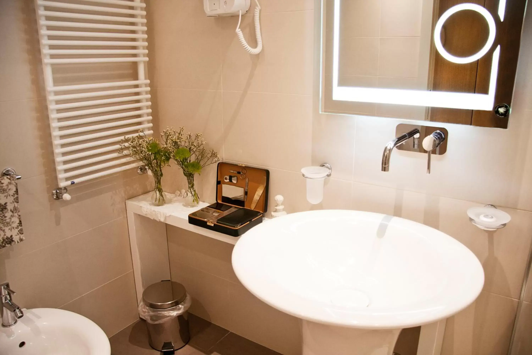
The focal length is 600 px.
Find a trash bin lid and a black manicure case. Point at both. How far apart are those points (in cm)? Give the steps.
Trash bin lid: at (164, 295), depth ≈ 243.7 cm
Black manicure case: at (235, 200), depth ≈ 229.1 cm
Offset across the image ≈ 48.6 cm
Depth offset = 243.7 - 229.1 = 14.6 cm
Total distance = sqrt(offset across the image^2 + depth offset^2) = sqrt(48.6^2 + 14.6^2) = 50.7 cm
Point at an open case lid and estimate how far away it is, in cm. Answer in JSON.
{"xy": [242, 186], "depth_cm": 226.7}
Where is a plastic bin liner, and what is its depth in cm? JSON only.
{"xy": [163, 313], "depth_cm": 239.2}
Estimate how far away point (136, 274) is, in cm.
256.0
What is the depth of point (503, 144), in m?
1.751
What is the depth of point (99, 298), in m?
2.441
